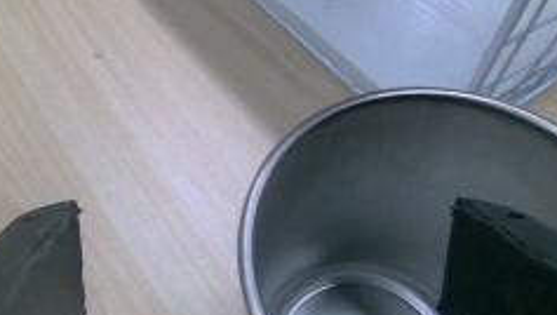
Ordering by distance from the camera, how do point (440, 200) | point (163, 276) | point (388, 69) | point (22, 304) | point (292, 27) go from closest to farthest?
point (22, 304) → point (440, 200) → point (163, 276) → point (388, 69) → point (292, 27)

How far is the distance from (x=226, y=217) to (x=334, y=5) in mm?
136

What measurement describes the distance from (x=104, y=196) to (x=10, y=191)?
1.77 inches

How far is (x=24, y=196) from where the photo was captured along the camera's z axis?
0.22m

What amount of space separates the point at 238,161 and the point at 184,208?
0.113 ft

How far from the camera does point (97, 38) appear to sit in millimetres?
282

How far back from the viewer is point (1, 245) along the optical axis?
76 millimetres

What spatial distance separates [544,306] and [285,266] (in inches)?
4.05

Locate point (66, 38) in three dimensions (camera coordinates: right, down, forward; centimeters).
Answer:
(-11.9, -6.7, 28.2)

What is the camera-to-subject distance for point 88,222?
0.22 meters

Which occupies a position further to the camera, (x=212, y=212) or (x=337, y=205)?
(x=212, y=212)

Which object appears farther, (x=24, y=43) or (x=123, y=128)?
(x=24, y=43)

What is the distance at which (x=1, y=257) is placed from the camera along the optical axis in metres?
0.07

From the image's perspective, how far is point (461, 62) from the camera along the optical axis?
0.27 m

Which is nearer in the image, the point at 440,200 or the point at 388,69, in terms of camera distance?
the point at 440,200

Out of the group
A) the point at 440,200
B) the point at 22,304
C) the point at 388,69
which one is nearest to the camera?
the point at 22,304

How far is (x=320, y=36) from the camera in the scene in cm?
27.2

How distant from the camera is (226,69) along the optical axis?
0.890 ft

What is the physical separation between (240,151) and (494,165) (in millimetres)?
126

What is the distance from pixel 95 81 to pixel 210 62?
6.2cm

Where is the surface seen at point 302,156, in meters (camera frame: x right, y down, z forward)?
(0.005, 0.000, 0.128)

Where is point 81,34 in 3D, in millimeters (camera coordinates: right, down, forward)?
(-112, -70, 284)

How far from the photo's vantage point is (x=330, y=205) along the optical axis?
0.524ft
